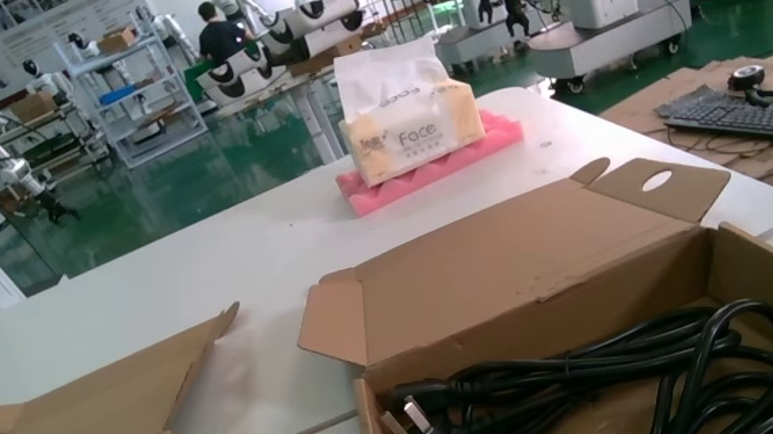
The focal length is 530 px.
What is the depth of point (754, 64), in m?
1.375
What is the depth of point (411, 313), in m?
0.385
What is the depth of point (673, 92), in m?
1.456
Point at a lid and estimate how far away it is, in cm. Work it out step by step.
Position in the image: (516, 252)
Edges: (300, 346), (714, 169)
Span in pixels = sqrt((714 - 300)^2 + (346 - 169)^2) = 450 px
Actual span ≈ 31.6 cm
Depth = focal length * actual span / span in pixels = 530 * 31.6 / 450 = 37.2 cm
